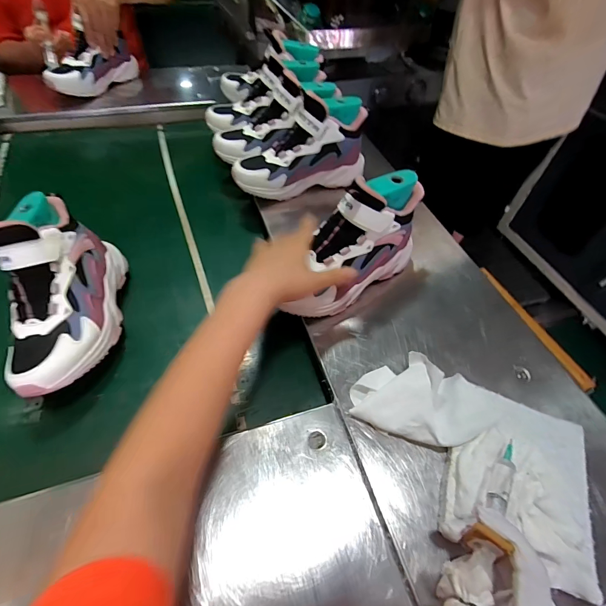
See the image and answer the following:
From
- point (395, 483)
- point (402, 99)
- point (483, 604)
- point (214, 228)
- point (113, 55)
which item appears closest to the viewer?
point (483, 604)

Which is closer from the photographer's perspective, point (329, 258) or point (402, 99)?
point (329, 258)

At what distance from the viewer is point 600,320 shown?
134.2 cm

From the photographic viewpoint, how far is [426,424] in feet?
1.155

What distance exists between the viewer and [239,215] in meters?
0.629

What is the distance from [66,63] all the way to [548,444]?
108.2 cm

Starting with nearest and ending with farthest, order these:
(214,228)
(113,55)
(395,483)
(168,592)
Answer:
(168,592) < (395,483) < (214,228) < (113,55)

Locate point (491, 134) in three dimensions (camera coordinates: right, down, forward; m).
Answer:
(0.432, -0.387, 0.793)

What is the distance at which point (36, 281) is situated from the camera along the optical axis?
15.02 inches

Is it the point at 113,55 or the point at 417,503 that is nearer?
the point at 417,503

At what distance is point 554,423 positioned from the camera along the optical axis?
37.1 centimetres

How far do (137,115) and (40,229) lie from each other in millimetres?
598

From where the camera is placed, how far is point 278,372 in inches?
17.79

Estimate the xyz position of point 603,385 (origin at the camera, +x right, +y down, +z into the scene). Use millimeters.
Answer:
(1281, 350, 1472)

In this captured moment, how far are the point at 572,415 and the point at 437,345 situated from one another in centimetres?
16.5

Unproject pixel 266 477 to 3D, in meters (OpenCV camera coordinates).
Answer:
(-0.035, 0.171, 0.338)

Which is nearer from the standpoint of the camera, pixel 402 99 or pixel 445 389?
pixel 445 389

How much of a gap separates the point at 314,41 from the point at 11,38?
817mm

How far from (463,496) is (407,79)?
1.400m

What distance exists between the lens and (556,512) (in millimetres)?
318

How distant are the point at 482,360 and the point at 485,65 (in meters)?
0.672

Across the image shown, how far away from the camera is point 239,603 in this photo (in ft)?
0.930

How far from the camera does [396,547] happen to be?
312 millimetres
